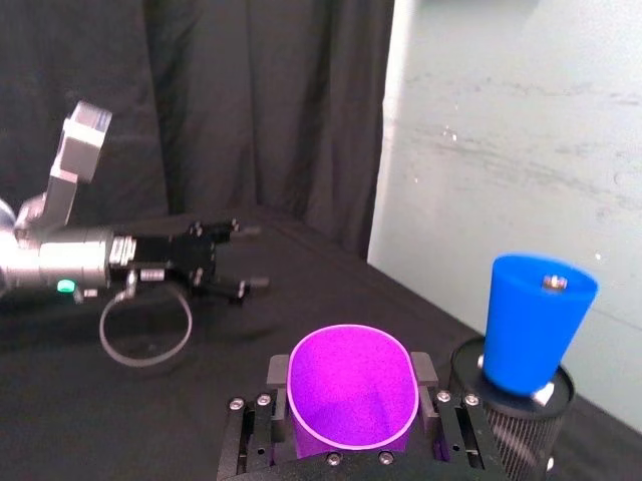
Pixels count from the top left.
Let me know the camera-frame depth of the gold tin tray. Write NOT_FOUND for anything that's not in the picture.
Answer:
NOT_FOUND
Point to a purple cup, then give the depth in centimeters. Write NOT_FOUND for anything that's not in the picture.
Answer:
(x=351, y=385), 17.2 centimetres
